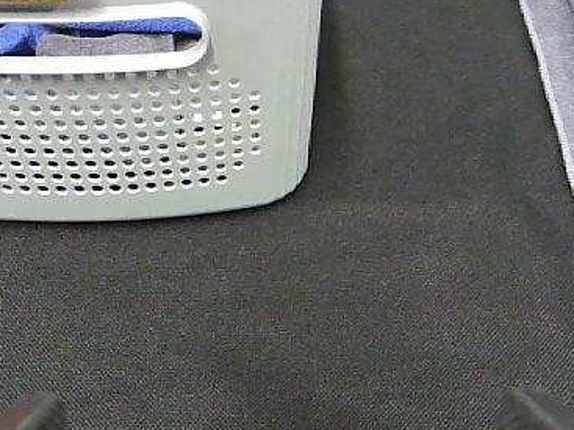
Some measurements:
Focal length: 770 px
The depth of point (280,376) is 40 centimeters.
The depth at point (399,49) is 59 centimeters.
The camera is separated from point (69,168) by 42 centimeters.
Looking through the camera, point (13,380) is about 40 centimeters away.
